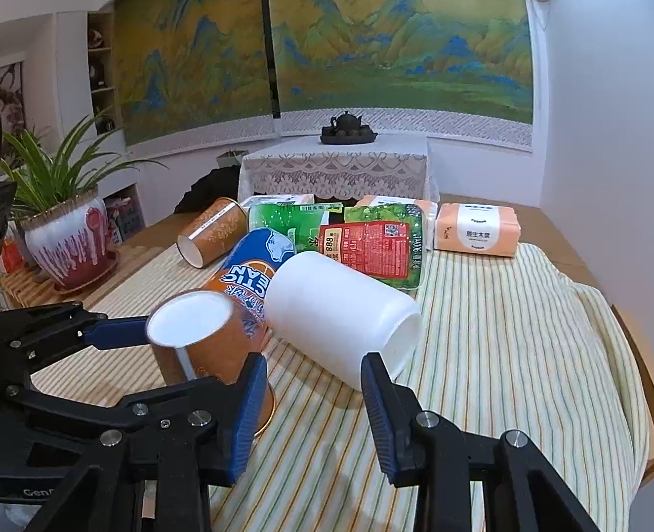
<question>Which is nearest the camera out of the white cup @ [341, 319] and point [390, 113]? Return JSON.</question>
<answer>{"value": "white cup @ [341, 319]"}</answer>
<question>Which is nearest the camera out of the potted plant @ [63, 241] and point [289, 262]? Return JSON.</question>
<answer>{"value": "point [289, 262]"}</answer>
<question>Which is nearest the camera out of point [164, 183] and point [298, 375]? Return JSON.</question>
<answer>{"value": "point [298, 375]"}</answer>
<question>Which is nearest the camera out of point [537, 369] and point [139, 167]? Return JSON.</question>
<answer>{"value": "point [537, 369]"}</answer>
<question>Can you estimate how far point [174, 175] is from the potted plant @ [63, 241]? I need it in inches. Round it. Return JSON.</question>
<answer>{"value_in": 82}</answer>
